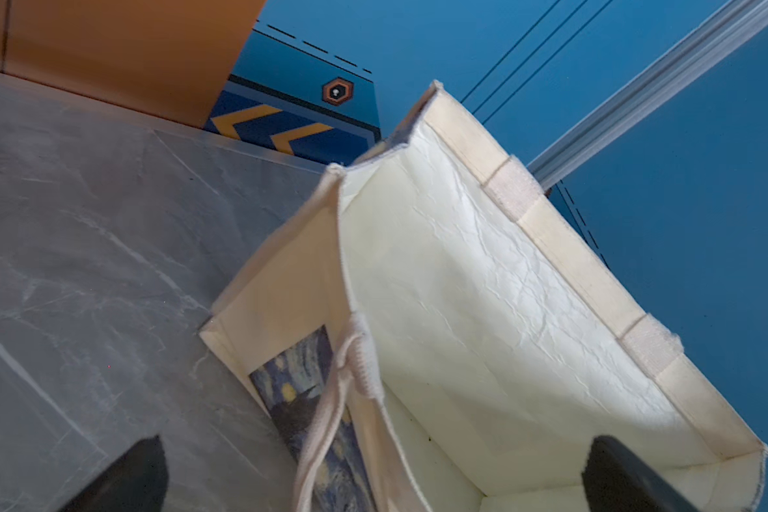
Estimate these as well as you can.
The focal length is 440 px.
1. Is the cream shopping bag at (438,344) still farther away than 4.9 inches along the line the tool tip is pointing? Write 1 for yes and 0 for no.
1
2. lateral delta fingertips to the cream shopping bag
Report lengths in inches. Leave out the unit. Use signs: + is right.
2.2
